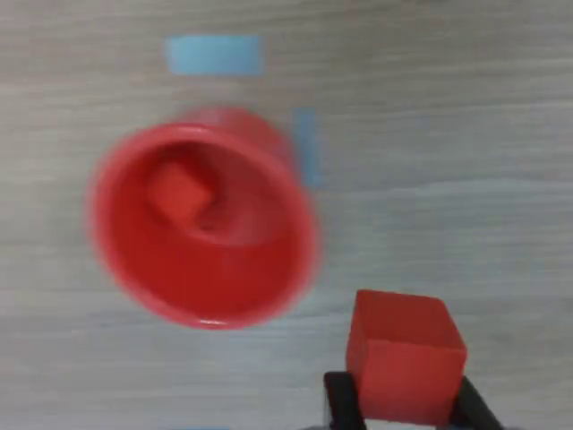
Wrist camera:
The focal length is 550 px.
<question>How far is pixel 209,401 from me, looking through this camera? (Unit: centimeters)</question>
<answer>36.5</answer>
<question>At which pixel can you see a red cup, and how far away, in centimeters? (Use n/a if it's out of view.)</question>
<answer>203,217, 29.7 cm</answer>
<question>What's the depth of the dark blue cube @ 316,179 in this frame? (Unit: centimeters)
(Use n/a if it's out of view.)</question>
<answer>n/a</answer>
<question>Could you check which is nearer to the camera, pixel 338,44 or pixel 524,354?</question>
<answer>pixel 338,44</answer>
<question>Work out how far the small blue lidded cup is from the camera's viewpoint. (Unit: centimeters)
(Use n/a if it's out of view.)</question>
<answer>n/a</answer>
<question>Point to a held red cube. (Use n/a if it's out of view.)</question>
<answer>405,356</answer>
